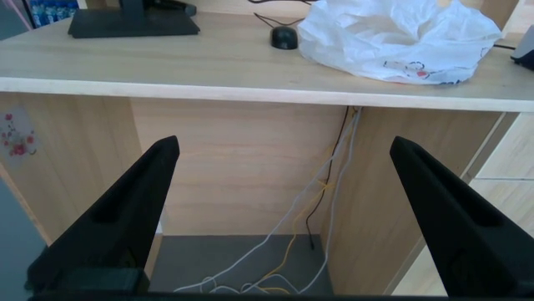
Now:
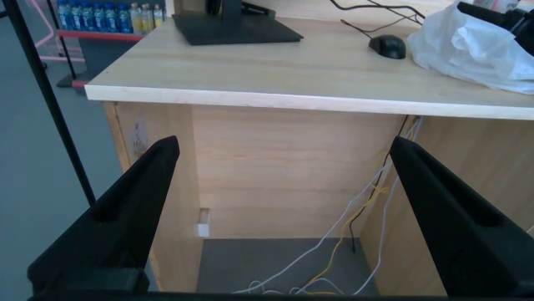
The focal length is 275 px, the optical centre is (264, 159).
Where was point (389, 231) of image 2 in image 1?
[339, 227]
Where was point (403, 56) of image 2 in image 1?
[295, 46]
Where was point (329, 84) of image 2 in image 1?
[172, 72]
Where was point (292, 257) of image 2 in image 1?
[248, 253]
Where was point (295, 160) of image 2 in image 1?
[242, 155]
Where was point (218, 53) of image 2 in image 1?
[92, 46]
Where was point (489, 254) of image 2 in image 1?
on the gripper
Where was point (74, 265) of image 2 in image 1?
on the gripper
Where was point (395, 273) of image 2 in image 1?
[344, 270]
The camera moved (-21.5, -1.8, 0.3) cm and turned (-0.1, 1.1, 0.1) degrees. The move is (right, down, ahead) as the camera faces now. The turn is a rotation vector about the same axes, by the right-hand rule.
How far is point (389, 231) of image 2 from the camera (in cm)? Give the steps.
Same point in image 1: (339, 227)
Lens distortion: small
With the camera's turn undone = (339, 227) rotated by (0.1, -1.1, -0.1) degrees = (333, 226)
Disparity in x = 333 - 389 = -56 px
Pixels from centre = 333 - 264 = 69 px
Depth = (focal length · move right - pixels from centre · move ahead) / disparity = (275 · (-21.5) - 69 · 0.3) / (-56) = (-5912.5 - 20.7) / (-56) = -5933.2 / (-56) = 106.0 cm
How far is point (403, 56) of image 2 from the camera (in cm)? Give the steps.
Same point in image 1: (295, 46)
Lens distortion: small
With the camera's turn undone = (295, 46) rotated by (0.1, -1.1, -0.1) degrees = (289, 46)
Disparity in x = 289 - 403 = -114 px
Pixels from centre = 289 - 264 = 25 px
Depth = (focal length · move right - pixels from centre · move ahead) / disparity = (275 · (-21.5) - 25 · 0.3) / (-114) = (-5912.5 - 7.5) / (-114) = -5920 / (-114) = 51.9 cm
